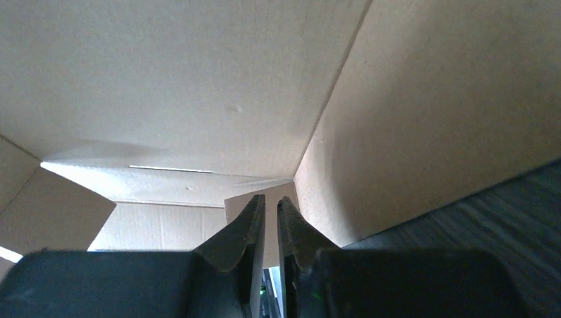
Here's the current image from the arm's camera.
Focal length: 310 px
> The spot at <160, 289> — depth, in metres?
0.031 metres
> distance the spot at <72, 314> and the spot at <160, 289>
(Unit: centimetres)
0.9 centimetres
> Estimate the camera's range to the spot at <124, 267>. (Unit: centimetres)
3.3 centimetres
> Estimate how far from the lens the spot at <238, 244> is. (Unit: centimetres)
8.5 centimetres
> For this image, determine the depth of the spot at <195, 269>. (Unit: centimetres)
3.7 centimetres
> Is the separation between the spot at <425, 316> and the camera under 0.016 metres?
no
